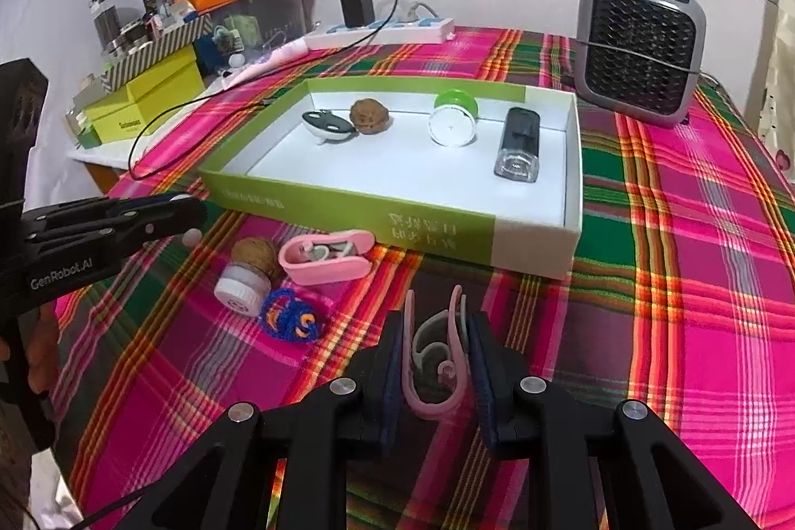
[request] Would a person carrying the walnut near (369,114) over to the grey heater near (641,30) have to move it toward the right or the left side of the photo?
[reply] Right
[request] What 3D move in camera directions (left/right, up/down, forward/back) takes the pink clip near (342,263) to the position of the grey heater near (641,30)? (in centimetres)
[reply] Right by 21.5 cm, up by 18.2 cm and forward by 4.2 cm
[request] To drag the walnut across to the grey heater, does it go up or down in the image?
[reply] Up
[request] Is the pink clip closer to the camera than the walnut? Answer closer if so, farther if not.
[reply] Closer
